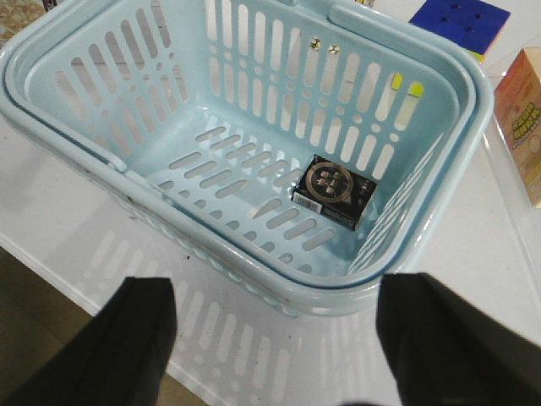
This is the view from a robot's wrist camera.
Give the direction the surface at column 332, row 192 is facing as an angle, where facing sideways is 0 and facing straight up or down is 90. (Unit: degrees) 86
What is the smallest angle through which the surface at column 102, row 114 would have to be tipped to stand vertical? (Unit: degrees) 6
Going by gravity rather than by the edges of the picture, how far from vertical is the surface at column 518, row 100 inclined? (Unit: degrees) 1
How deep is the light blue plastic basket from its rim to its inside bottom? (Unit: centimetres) 18.1
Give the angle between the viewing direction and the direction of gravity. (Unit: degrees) 28
